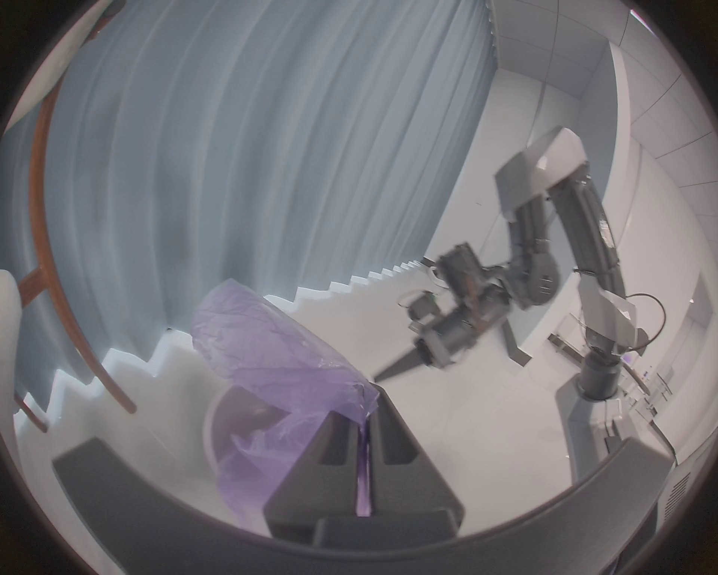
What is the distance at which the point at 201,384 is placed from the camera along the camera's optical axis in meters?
0.40

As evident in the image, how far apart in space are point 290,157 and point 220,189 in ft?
0.73

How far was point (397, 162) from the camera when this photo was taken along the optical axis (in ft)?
2.74

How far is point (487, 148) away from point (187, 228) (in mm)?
2465

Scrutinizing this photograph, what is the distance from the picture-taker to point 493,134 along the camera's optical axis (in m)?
1.41

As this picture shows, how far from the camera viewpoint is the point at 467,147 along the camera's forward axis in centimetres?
150.6

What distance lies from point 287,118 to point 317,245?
1.585 feet

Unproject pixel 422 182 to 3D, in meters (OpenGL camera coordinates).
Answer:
(0.421, 0.698, -1.143)

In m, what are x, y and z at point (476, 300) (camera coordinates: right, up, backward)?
(0.138, -0.014, -0.206)

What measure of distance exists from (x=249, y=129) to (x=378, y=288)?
1.08 m

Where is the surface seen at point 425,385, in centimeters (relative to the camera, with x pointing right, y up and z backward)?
(25.7, -37.2, -67.7)

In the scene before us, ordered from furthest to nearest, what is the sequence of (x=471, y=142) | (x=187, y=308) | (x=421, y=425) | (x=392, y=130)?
(x=471, y=142)
(x=392, y=130)
(x=421, y=425)
(x=187, y=308)

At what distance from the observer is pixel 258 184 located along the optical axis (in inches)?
17.29

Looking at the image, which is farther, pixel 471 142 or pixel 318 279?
pixel 471 142

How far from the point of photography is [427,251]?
2146mm

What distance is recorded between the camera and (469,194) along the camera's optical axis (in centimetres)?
176.1

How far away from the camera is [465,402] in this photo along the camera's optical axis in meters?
0.64

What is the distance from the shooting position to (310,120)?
1.548 ft

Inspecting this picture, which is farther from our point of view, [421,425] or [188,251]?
[421,425]

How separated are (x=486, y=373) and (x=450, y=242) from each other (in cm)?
154.7

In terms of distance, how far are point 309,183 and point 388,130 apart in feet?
1.40

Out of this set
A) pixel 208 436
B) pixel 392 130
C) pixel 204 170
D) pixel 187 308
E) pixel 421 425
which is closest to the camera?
pixel 208 436
